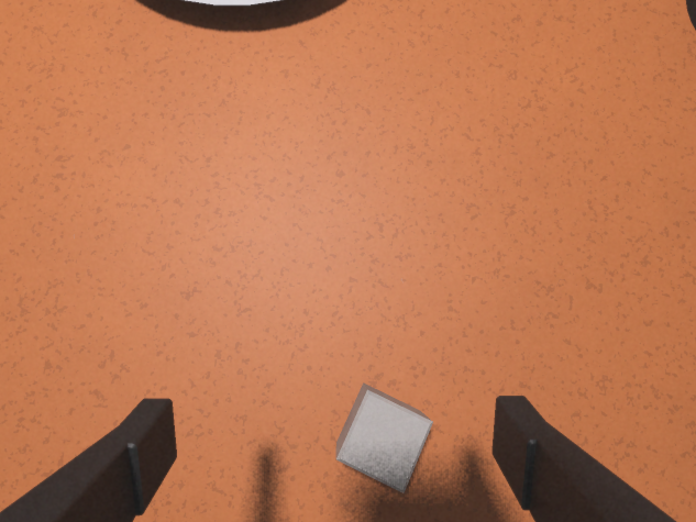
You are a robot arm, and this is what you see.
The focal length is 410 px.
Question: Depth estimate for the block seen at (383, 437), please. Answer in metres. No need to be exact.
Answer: Depth: 0.16 m.

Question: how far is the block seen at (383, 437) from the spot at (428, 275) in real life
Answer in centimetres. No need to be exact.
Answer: roughly 8 cm

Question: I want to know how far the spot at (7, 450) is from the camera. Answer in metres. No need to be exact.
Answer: 0.19 m.

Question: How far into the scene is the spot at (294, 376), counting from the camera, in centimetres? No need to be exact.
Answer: The spot at (294, 376) sits about 20 cm away.

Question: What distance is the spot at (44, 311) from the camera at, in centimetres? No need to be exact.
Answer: About 20 cm.

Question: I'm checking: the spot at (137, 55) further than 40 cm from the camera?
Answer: no

